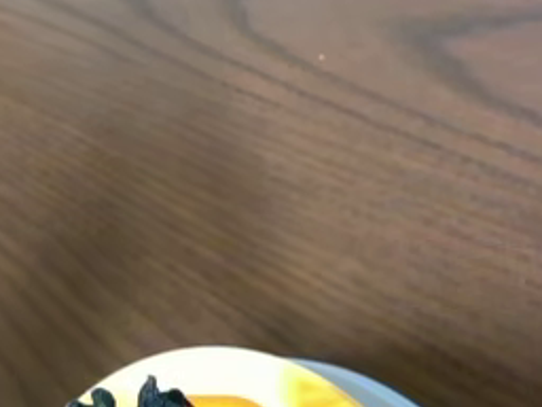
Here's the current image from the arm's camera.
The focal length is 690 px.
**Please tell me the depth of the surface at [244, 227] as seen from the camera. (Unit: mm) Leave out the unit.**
309

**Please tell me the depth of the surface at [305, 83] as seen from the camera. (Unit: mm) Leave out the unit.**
343

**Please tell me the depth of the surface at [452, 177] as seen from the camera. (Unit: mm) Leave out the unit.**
296

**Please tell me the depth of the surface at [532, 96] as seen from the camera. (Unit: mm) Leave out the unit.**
307

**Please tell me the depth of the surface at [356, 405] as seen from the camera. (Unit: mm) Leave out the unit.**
170

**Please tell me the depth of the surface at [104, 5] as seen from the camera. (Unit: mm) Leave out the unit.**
425

